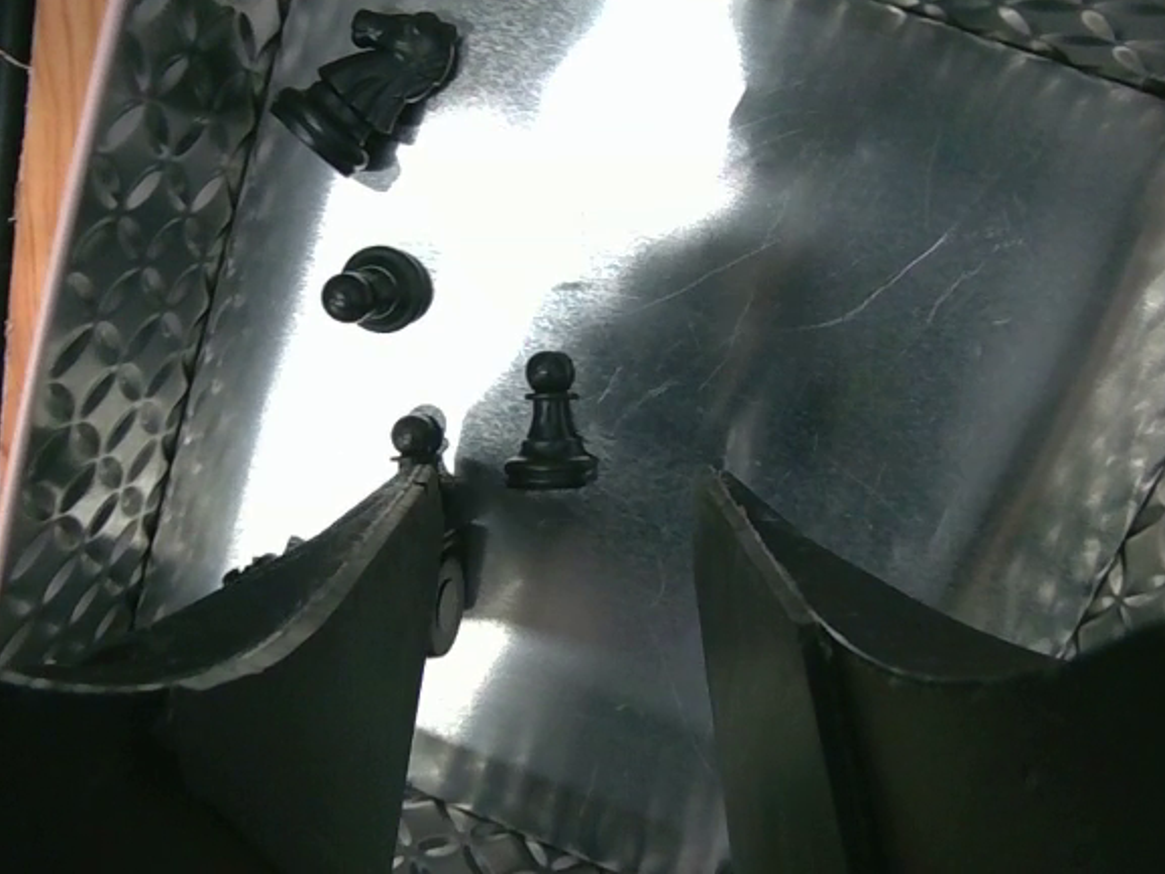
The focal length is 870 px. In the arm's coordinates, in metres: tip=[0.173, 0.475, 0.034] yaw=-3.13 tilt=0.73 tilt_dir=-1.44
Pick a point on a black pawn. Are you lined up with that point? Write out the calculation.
Black pawn: pixel (552, 465)
Spot straight below the gripper: (533, 483)
Gap right in the image ≈ 0.003 m
Gap up in the image ≈ 0.003 m
Image right, in the arm's axes = (cos(yaw), sin(yaw)) = (cos(-3.13), sin(-3.13)) = (-1.000, -0.012)
Image up, in the arm's axes = (-sin(yaw), cos(yaw)) = (0.012, -1.000)
Move = gap right · image right + gap up · image up = 0.003 · (-1.000, -0.012) + 0.003 · (0.012, -1.000) = (-0.003, -0.003) m
New position = tip + move = (0.173, 0.475) + (-0.003, -0.003) = (0.170, 0.472) m
Length of the move = √((-0.003)² + (-0.003)²) = 0.004 m
Lined up (within 0.02 m)? 0.004 < 0.02, so yes
